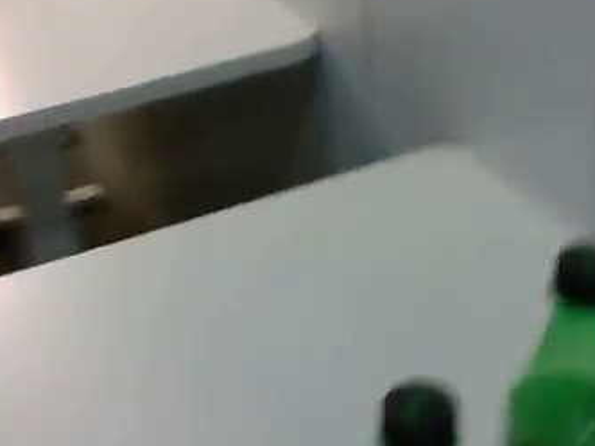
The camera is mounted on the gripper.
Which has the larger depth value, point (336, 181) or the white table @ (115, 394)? Point (336, 181) is the more distant one.
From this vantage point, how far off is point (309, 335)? Estimated at 33.5 in.
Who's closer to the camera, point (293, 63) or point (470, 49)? Point (470, 49).
